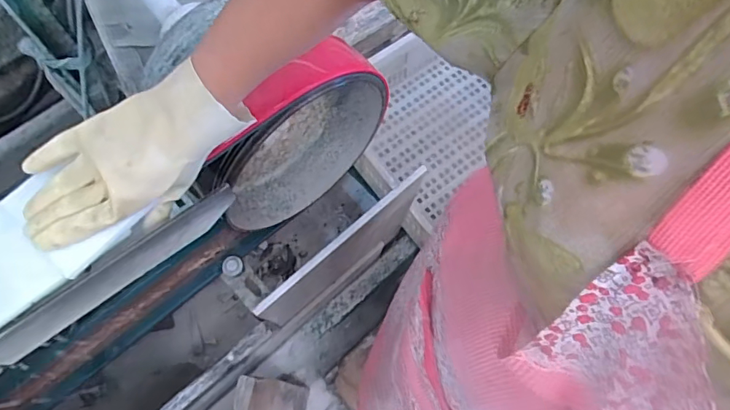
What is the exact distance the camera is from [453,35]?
10.95 inches

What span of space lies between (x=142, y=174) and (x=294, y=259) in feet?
2.75

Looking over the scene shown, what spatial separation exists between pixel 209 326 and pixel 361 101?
741 mm

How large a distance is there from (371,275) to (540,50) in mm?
828

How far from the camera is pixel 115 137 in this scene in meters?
0.39

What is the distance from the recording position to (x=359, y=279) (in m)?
1.00

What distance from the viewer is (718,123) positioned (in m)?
0.14

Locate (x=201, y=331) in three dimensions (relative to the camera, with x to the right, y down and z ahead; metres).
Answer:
(-0.391, 0.304, 1.161)

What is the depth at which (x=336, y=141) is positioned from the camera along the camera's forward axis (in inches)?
30.18

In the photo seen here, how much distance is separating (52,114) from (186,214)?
91.4 cm

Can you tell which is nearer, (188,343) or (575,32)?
(575,32)

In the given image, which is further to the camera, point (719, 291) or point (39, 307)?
point (39, 307)

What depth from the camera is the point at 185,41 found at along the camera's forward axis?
54.5 centimetres

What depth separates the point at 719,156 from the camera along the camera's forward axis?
5.76 inches

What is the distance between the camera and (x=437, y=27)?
0.29 m

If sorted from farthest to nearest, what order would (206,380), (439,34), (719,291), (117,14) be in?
(117,14) → (206,380) → (439,34) → (719,291)

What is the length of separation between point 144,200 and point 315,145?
39.6 cm

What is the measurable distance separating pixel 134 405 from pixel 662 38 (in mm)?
885

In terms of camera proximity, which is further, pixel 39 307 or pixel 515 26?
pixel 39 307

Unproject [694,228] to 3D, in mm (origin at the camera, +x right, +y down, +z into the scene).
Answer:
(104, 7, 153)

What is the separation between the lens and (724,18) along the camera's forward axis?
13.8 centimetres

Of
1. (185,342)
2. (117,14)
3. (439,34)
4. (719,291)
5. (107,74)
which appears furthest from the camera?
(185,342)

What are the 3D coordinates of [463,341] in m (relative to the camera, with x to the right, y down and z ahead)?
(0.072, 0.100, 0.355)
